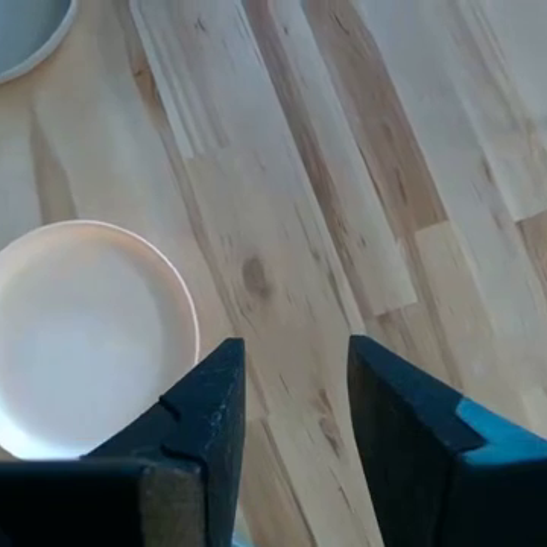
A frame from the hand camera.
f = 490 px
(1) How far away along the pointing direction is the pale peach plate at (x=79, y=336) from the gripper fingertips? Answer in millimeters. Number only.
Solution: 248
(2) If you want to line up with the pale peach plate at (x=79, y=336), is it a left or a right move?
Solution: left
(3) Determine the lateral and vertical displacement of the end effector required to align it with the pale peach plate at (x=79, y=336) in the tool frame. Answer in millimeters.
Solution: 146 left; 125 down
